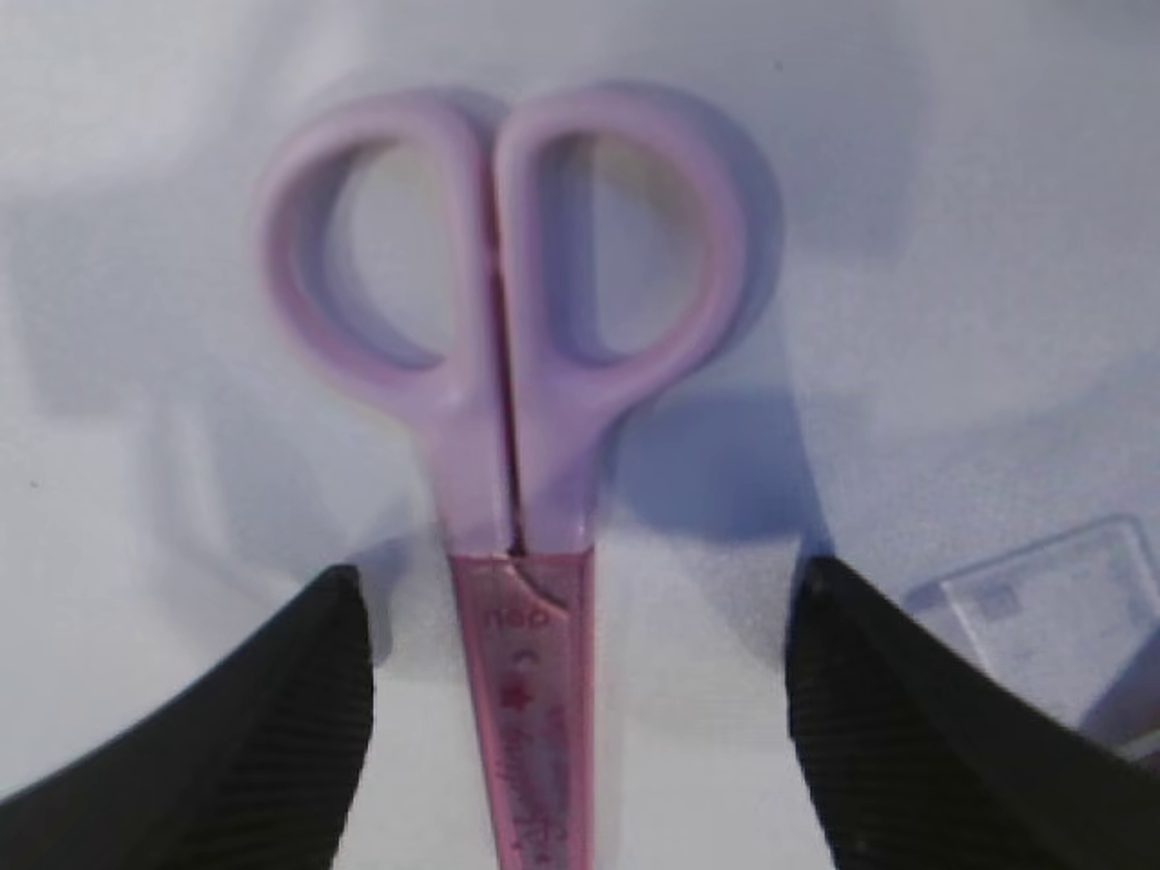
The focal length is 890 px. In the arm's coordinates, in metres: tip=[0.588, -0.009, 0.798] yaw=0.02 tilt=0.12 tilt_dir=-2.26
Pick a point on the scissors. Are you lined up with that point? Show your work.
Scissors: at (510, 415)
Spot straight below the gripper: (574, 586)
Offset right in the image ≈ -0.007 m
Offset up in the image ≈ 0.027 m
Image right, in the arm's axes = (cos(yaw), sin(yaw)) = (cos(0.02), sin(0.02)) = (1.000, 0.020)
Image up, in the arm's axes = (-sin(yaw), cos(yaw)) = (-0.020, 1.000)
Move = offset right × image right + offset up × image up = -0.007 × (1.000, 0.020) + 0.027 × (-0.020, 1.000) = (-0.008, 0.027) m
New position = tip + move = (0.588, -0.009) + (-0.008, 0.027) = (0.580, 0.018) m
Distance to move = √((-0.008)² + 0.027²) = 0.028 m
Lined up (within 0.02 m)? 0.028 ≥ 0.02, so no
